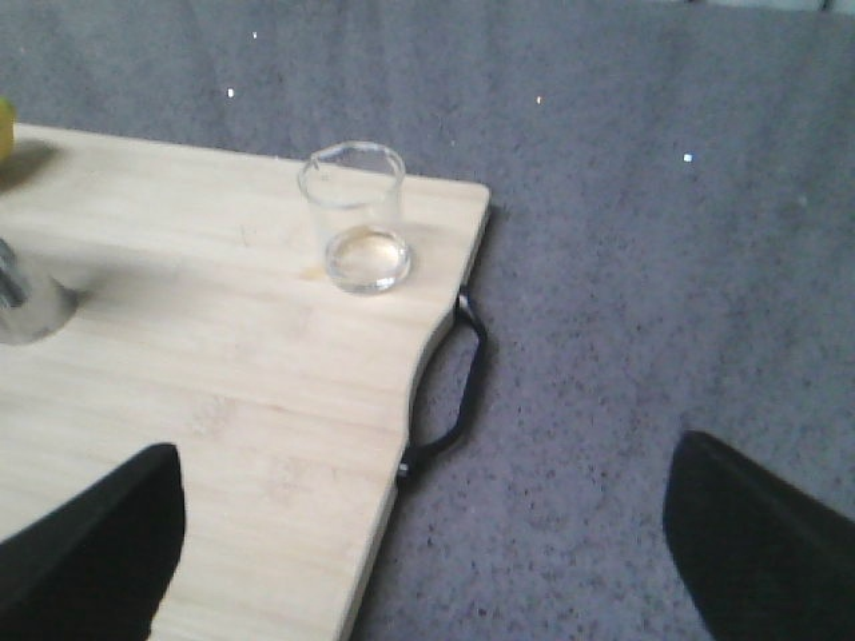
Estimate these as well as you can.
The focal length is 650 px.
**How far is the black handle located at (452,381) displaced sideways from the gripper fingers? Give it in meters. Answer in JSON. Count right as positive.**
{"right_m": 0.011}

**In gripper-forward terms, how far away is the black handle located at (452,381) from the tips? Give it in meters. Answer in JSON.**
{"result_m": 0.178}

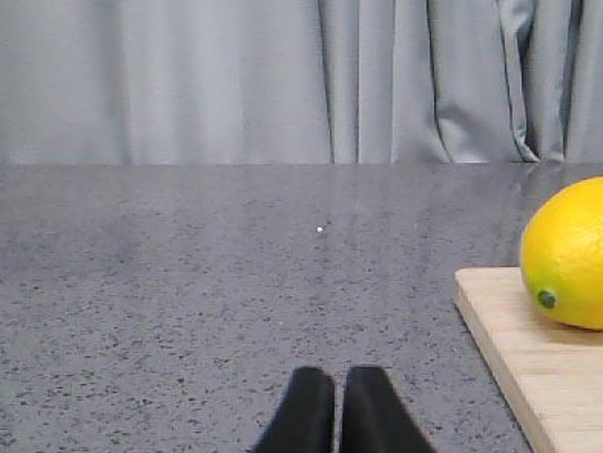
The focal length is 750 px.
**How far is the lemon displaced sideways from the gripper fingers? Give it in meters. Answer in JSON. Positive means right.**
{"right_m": 0.115}

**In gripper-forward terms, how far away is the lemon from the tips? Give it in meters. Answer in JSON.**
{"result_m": 0.201}

